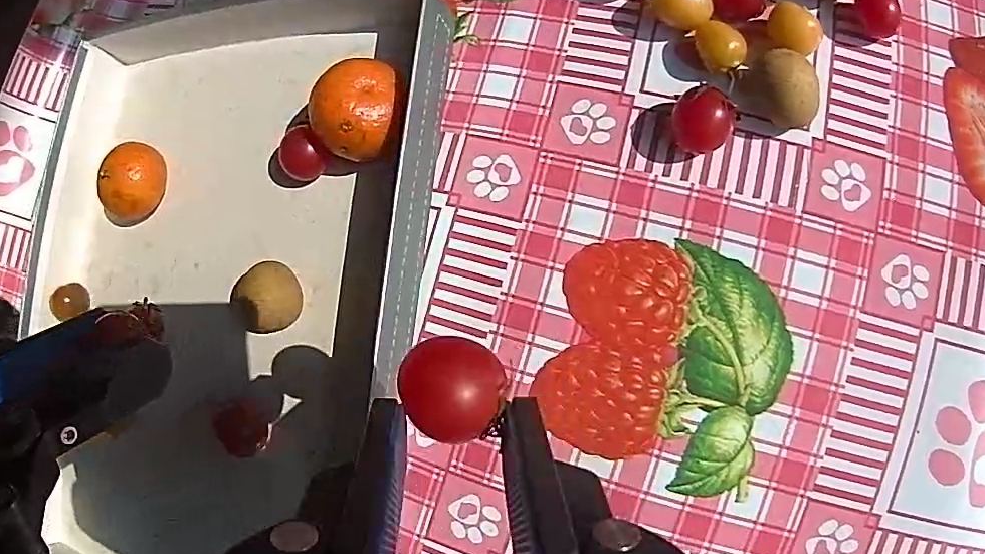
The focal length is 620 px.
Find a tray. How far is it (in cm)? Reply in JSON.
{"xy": [211, 82], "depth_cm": 28.6}
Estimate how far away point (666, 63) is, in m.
0.215
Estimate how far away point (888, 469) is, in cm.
16.5
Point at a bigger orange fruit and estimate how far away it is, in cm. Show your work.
Position in the image: (356, 91)
Edge pixels: (343, 157), (362, 57)
Size in pixels = √((362 - 343)² + (157 - 57)²) = 102 px
Real size ≈ 3.8 cm
Distance from the camera = focal length × real size / size in pixels = 620 × 3.8 / 102 = 23.1 cm
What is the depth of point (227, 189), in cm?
26.9
